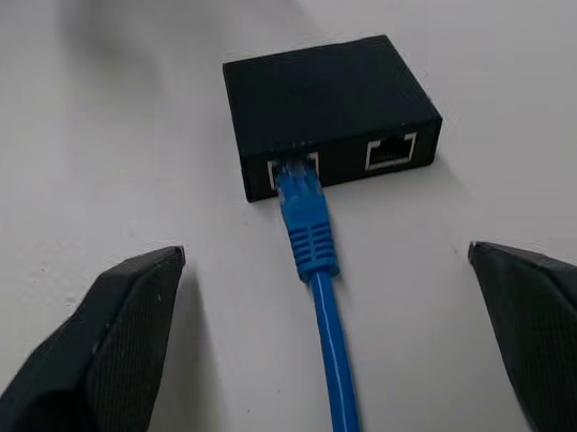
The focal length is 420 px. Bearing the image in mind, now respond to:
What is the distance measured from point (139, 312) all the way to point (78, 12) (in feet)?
0.608

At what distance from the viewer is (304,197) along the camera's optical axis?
107 mm

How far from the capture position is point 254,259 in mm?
109

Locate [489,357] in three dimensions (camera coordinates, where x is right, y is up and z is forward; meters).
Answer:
(0.043, -0.030, 0.090)

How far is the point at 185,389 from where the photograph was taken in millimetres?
90

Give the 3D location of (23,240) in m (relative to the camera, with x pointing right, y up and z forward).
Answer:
(-0.075, -0.007, 0.118)

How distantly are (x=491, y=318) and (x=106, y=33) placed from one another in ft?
0.613

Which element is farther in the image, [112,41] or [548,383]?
[112,41]

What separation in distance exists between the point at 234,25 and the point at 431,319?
14.9 centimetres

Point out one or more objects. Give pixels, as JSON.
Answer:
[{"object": "blue Ethernet cable", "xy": [318, 273]}]

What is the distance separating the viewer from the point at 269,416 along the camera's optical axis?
0.086 metres

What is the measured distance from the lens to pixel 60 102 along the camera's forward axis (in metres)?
0.157

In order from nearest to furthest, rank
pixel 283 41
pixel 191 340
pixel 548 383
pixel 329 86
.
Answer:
1. pixel 548 383
2. pixel 191 340
3. pixel 329 86
4. pixel 283 41

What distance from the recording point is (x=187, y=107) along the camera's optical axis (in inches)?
5.85

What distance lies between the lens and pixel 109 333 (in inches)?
2.45

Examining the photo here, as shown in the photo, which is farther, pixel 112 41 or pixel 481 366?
pixel 112 41

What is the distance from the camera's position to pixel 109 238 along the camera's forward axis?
0.116m
